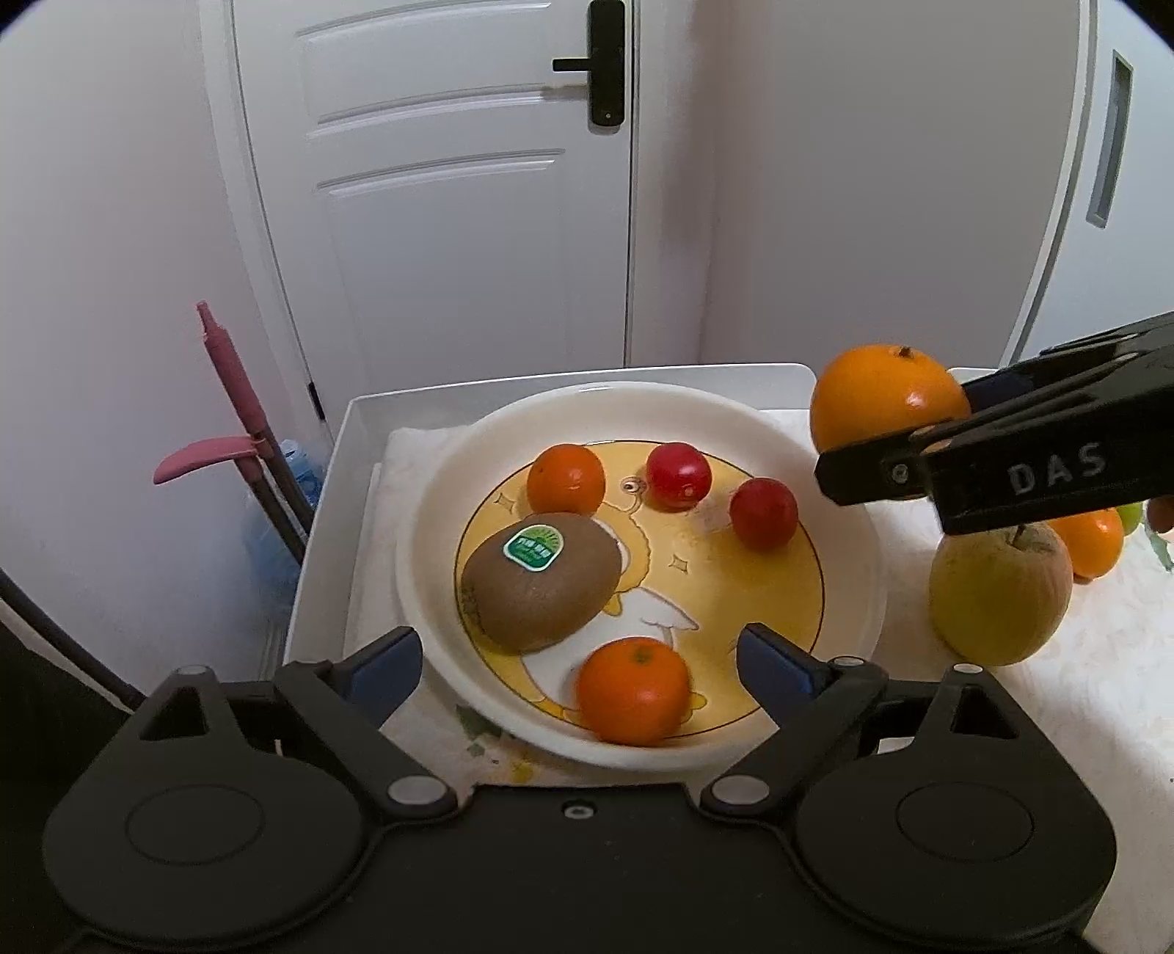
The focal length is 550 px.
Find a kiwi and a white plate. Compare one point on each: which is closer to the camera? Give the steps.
Kiwi: pixel (538, 579), depth ≈ 18.7 cm
White plate: pixel (440, 514), depth ≈ 23.4 cm
Compare the depths: 18.7 < 23.4
Closer to the camera: kiwi
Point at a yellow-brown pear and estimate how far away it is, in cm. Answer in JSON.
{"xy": [997, 594], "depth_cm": 16.8}
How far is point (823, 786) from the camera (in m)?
0.058
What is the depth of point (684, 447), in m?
0.257
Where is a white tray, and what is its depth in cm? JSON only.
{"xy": [330, 514], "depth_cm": 22.2}
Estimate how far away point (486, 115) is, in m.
0.831
